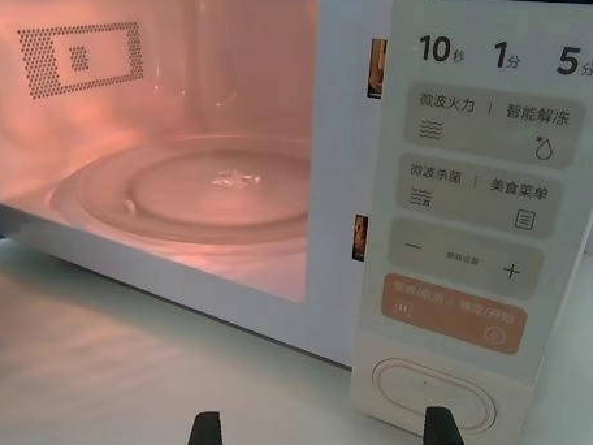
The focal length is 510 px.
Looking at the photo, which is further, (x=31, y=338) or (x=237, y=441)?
(x=31, y=338)

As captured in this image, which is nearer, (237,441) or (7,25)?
(237,441)

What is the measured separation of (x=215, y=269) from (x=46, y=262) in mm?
186

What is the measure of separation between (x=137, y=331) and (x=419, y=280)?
20.8cm

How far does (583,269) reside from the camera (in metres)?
0.436

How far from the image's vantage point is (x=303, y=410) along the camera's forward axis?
27.9 cm

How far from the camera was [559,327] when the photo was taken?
0.358 m

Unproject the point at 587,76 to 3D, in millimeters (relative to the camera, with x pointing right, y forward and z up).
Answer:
(91, 162, 46)

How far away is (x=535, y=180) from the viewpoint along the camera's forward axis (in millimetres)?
180

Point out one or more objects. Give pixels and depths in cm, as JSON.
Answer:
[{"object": "button", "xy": [440, 392], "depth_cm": 23.1}, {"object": "orange key", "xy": [455, 312], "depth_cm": 21.3}]

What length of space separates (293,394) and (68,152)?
32.2 cm

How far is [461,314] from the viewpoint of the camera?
0.694 ft

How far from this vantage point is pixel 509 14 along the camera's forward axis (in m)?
0.166

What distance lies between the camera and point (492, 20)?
0.170 meters

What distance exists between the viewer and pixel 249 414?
0.275m

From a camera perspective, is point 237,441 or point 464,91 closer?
point 464,91

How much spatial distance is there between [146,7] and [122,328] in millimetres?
348

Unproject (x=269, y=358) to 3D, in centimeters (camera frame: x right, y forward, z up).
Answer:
(-1.7, 31.6, -8.5)
